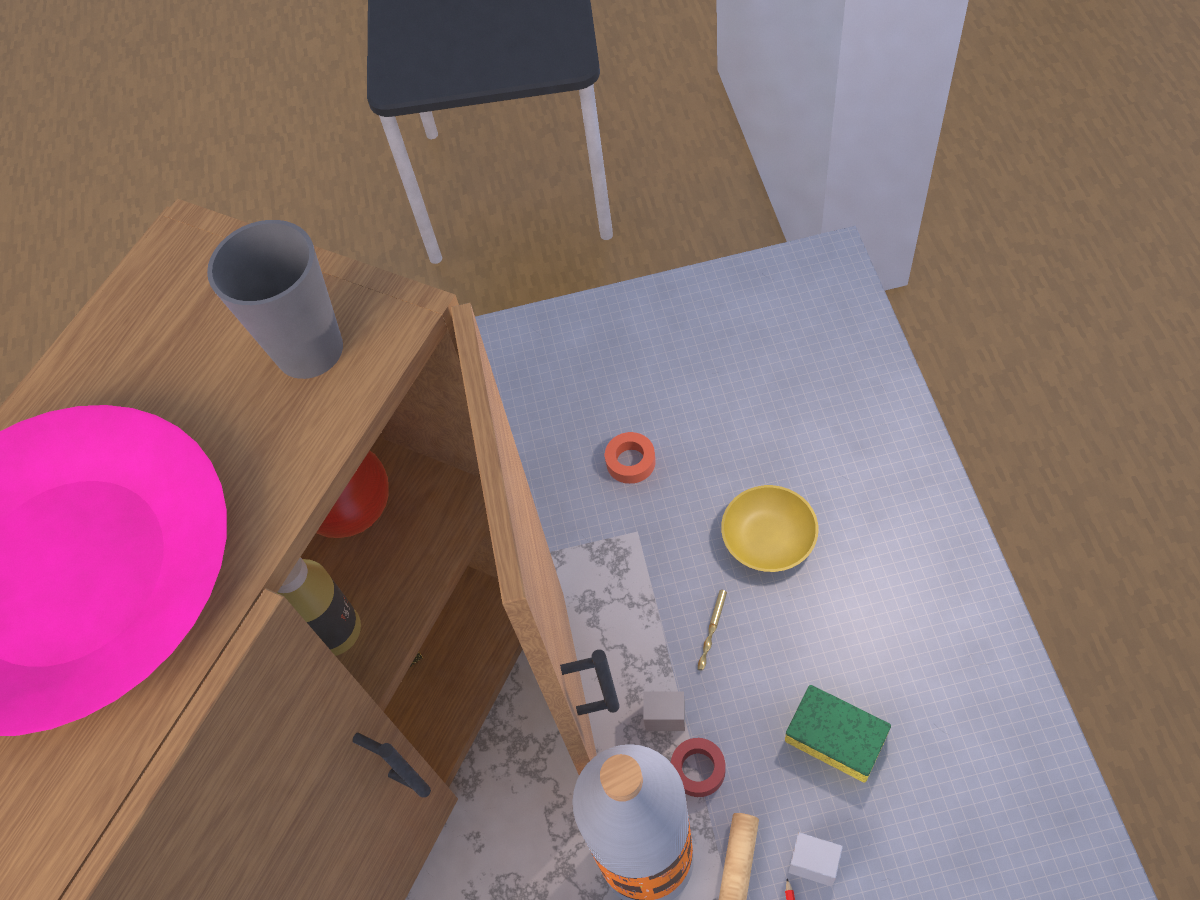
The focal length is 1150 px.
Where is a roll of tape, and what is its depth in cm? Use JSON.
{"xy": [709, 752], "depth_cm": 111.6}
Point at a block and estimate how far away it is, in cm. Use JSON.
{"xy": [815, 859], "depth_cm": 103.5}
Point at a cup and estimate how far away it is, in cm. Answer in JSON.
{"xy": [286, 316], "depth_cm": 70.0}
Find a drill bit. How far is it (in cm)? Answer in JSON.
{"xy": [712, 627], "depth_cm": 119.4}
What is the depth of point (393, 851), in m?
1.016
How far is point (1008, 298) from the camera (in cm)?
233.6
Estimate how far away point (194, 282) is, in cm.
82.0
